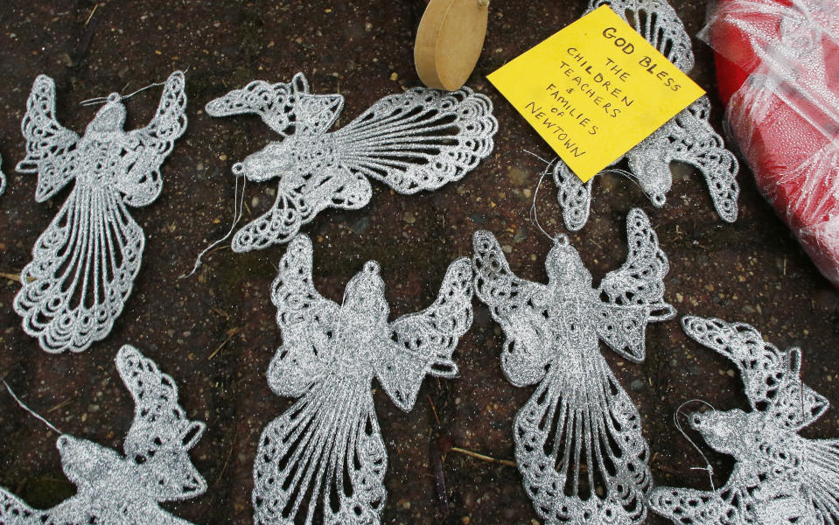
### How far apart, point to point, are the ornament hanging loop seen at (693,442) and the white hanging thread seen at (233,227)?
22.3 centimetres

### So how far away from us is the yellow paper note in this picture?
35.6 centimetres

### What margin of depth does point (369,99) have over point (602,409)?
6.0 centimetres

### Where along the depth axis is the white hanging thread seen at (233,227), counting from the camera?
33.4 centimetres

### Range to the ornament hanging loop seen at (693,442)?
30.2 centimetres

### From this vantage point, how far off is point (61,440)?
29.4 centimetres

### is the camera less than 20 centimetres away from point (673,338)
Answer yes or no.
no

